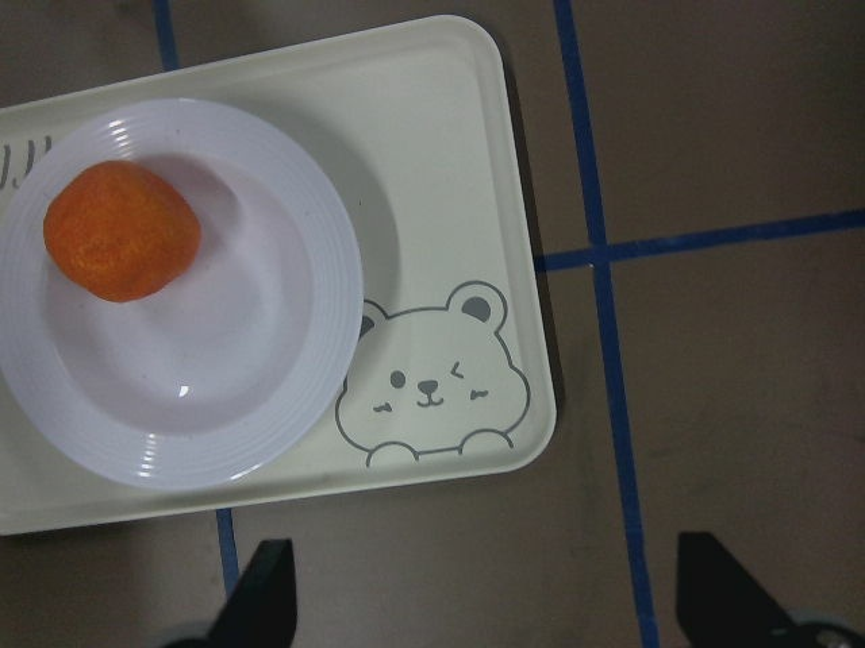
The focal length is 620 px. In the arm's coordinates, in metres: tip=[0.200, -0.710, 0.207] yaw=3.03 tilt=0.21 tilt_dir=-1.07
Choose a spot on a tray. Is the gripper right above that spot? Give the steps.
Tray: at (398, 107)
Spot straight below the gripper: (501, 451)
Gap right in the image: about -0.056 m
Gap up in the image: about 0.203 m
Image right, in the arm's axes = (cos(yaw), sin(yaw)) = (cos(3.03), sin(3.03)) = (-0.994, 0.111)
Image up, in the arm's axes = (-sin(yaw), cos(yaw)) = (-0.111, -0.994)
Move = gap right * image right + gap up * image up = -0.056 * (-0.994, 0.111) + 0.203 * (-0.111, -0.994) = (0.033, -0.208) m
New position = tip + move = (0.200, -0.710) + (0.033, -0.208) = (0.233, -0.918) m
Length of the move = sqrt(0.033^2 + (-0.208)^2) = 0.211 m
Lined up (within 0.02 m)? 0.211 >= 0.02, so no
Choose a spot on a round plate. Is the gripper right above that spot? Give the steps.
Round plate: at (179, 388)
Spot straight below the gripper: (501, 451)
Gap right in the image: about -0.196 m
Gap up in the image: about 0.039 m
Image right, in the arm's axes = (cos(yaw), sin(yaw)) = (cos(3.03), sin(3.03)) = (-0.994, 0.111)
Image up, in the arm's axes = (-sin(yaw), cos(yaw)) = (-0.111, -0.994)
Move = gap right * image right + gap up * image up = -0.196 * (-0.994, 0.111) + 0.039 * (-0.111, -0.994) = (0.190, -0.061) m
New position = tip + move = (0.200, -0.710) + (0.190, -0.061) = (0.390, -0.771) m
Length of the move = sqrt(0.190^2 + (-0.061)^2) = 0.200 m
Lined up (within 0.02 m)? 0.200 >= 0.02, so no
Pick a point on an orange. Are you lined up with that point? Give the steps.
Orange: at (122, 232)
Spot straight below the gripper: (501, 451)
Gap right in the image: about -0.185 m
Gap up in the image: about 0.119 m
Image right, in the arm's axes = (cos(yaw), sin(yaw)) = (cos(3.03), sin(3.03)) = (-0.994, 0.111)
Image up, in the arm's axes = (-sin(yaw), cos(yaw)) = (-0.111, -0.994)
Move = gap right * image right + gap up * image up = -0.185 * (-0.994, 0.111) + 0.119 * (-0.111, -0.994) = (0.171, -0.139) m
New position = tip + move = (0.200, -0.710) + (0.171, -0.139) = (0.371, -0.849) m
Length of the move = sqrt(0.171^2 + (-0.139)^2) = 0.220 m
Lined up (within 0.02 m)? 0.220 >= 0.02, so no
